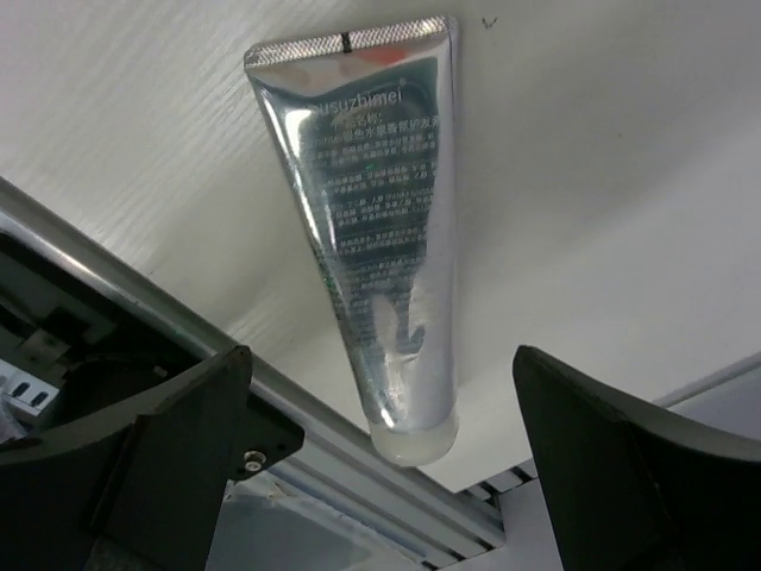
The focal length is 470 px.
fingertips → the silver tube located at x=358, y=104 (cm): 9
